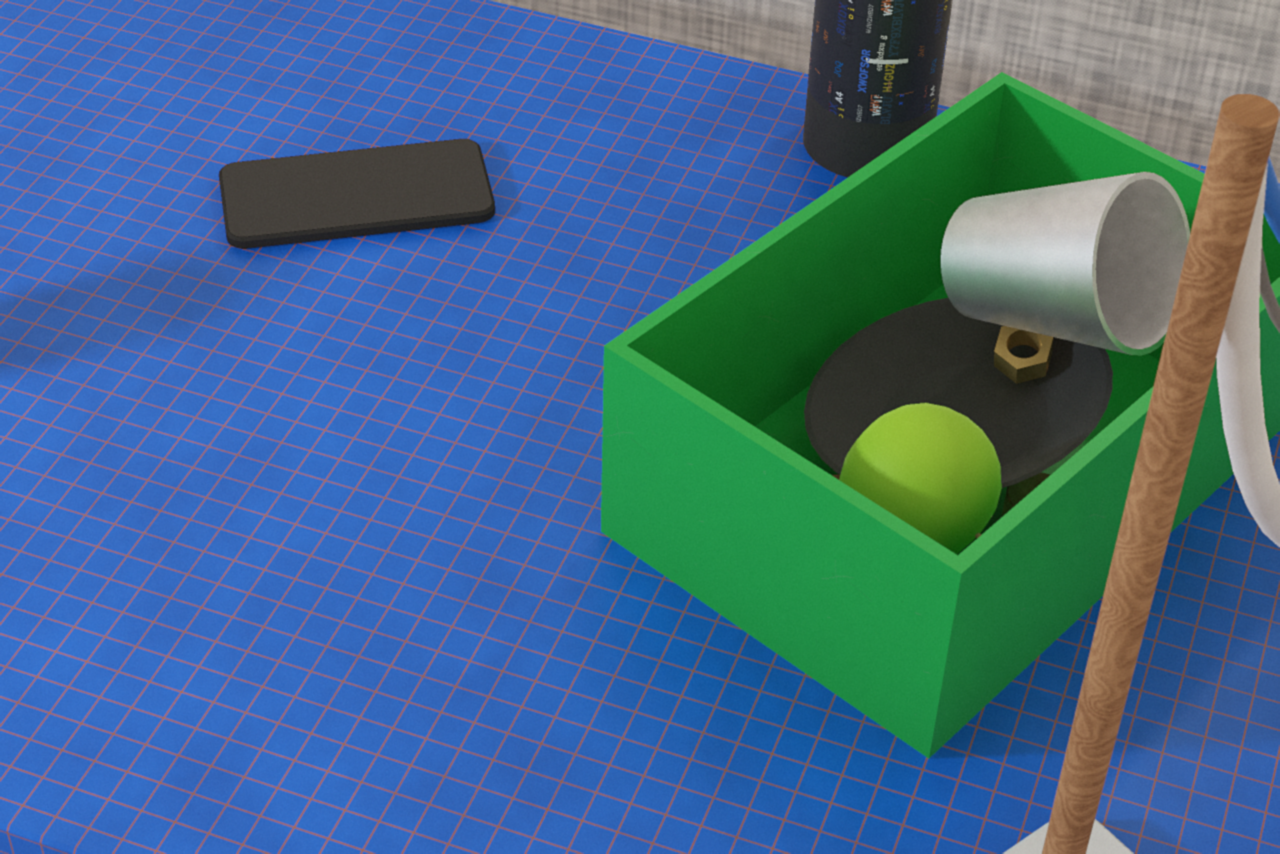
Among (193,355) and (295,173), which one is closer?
(193,355)

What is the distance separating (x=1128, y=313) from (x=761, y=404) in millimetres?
187

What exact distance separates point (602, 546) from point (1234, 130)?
510 mm

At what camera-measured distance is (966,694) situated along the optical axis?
1011 millimetres

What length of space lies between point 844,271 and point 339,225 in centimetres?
29.2

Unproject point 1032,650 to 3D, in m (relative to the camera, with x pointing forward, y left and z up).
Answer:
(1.050, -0.179, -0.102)

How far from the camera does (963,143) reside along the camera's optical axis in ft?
3.88

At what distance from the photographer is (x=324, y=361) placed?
47.10 inches

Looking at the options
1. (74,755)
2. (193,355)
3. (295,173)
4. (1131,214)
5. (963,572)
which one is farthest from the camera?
(295,173)

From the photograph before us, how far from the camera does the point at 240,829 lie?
3.212 ft

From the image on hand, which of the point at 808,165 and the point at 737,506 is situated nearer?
the point at 737,506

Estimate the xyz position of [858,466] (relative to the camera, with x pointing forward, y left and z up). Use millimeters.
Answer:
(1003, -95, -17)

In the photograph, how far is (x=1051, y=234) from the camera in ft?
3.45

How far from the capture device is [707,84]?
1385 millimetres

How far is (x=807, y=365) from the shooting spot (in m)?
1.17

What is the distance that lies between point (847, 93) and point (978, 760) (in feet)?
1.41

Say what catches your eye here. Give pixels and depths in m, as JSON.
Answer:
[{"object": "phone", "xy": [355, 193], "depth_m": 1.286}, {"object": "nut", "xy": [1021, 365], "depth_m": 1.111}]

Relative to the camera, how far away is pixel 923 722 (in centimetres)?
100.4
